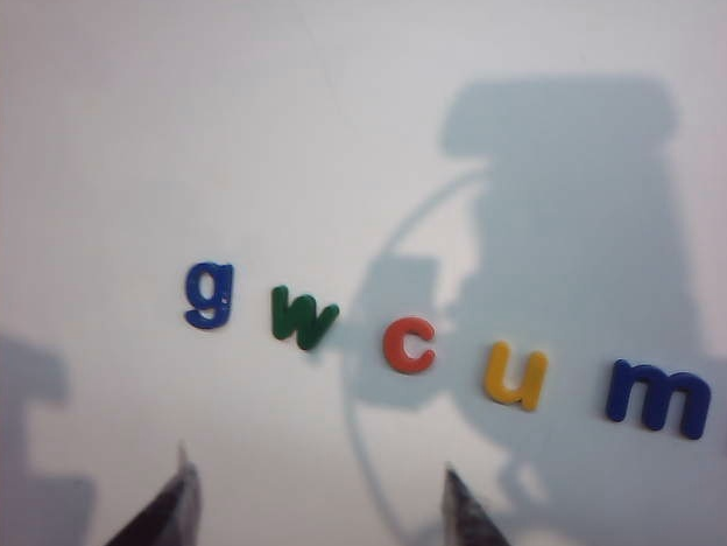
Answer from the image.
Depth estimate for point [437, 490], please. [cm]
Around 22.8 cm.

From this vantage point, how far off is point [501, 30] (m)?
Around 0.214 m.

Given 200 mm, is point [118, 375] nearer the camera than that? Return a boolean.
False

